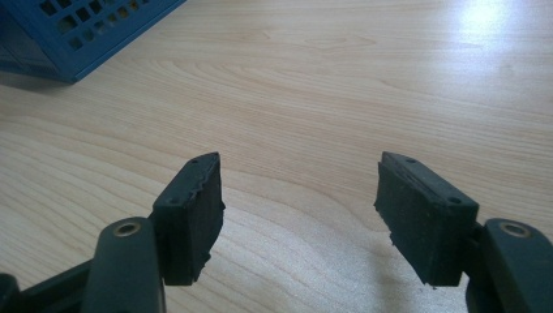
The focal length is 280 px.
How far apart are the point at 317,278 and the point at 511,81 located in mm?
165

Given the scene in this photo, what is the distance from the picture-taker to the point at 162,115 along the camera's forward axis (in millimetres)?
226

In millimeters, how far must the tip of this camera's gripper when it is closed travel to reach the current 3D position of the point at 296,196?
39

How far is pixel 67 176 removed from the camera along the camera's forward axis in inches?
7.91

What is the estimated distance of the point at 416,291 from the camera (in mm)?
108

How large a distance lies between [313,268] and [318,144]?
7.3 cm

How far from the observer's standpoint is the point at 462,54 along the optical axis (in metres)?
0.196

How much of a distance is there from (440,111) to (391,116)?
0.089 feet

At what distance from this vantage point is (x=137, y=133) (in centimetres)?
21.6

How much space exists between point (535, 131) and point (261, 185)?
14.4 cm

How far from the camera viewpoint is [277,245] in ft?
0.435

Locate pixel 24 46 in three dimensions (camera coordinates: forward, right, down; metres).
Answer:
(0.287, -0.256, -0.112)

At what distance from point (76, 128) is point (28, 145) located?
4.2 centimetres

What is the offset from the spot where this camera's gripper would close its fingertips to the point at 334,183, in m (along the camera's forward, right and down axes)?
(0.036, 0.022, 0.008)

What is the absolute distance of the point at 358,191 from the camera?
5.62 inches

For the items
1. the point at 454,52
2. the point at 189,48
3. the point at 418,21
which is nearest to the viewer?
the point at 454,52

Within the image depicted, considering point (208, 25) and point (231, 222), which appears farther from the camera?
point (208, 25)

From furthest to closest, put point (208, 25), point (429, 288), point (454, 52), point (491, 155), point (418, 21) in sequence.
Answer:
point (208, 25) > point (418, 21) > point (454, 52) > point (491, 155) > point (429, 288)

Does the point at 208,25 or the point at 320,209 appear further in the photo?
the point at 208,25

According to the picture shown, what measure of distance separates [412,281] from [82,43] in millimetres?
363

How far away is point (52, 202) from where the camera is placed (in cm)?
18.6

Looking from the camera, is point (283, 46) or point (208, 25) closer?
point (283, 46)

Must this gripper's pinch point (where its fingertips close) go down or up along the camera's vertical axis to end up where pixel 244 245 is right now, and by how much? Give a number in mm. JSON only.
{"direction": "down", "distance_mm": 37}

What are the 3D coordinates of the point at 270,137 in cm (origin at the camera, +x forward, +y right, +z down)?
(18.2, -0.3, -1.2)

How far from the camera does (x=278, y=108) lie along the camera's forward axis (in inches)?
7.83

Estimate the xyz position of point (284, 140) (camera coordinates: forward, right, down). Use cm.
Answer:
(17.8, 0.6, -1.0)

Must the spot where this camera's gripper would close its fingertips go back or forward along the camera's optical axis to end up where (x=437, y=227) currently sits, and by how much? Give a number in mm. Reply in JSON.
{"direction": "back", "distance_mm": 44}
